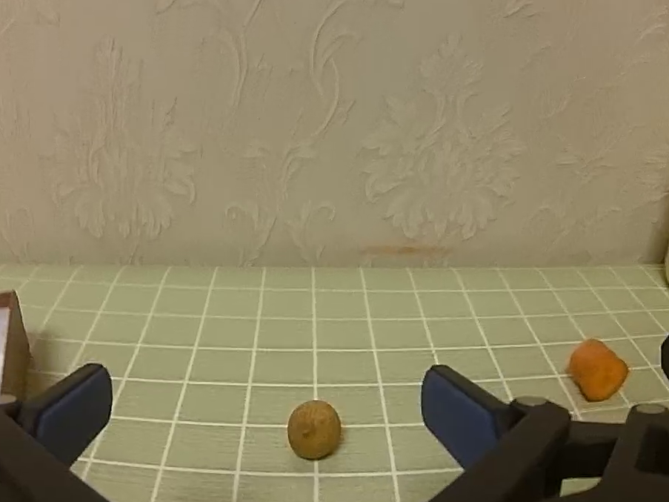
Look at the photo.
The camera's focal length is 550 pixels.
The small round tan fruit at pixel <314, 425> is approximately 2.6 centimetres in width.
